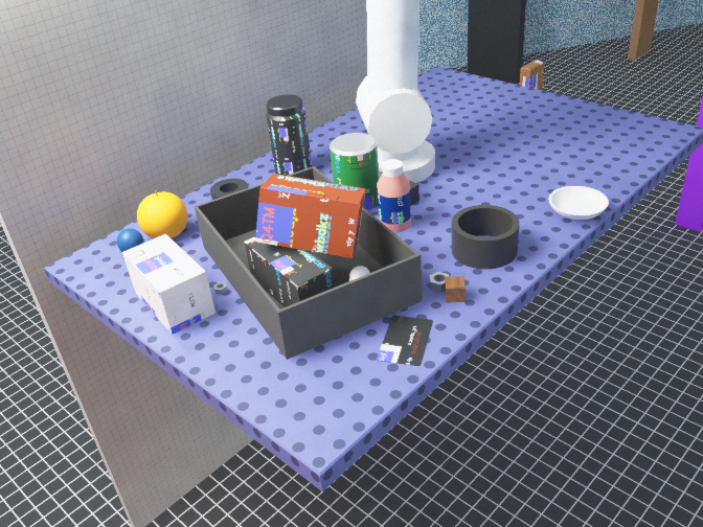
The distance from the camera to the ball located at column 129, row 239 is 107 centimeters.
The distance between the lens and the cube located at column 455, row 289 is 93 centimeters.
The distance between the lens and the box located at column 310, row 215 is 92 centimeters.
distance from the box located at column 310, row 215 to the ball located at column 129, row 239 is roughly 32 centimeters
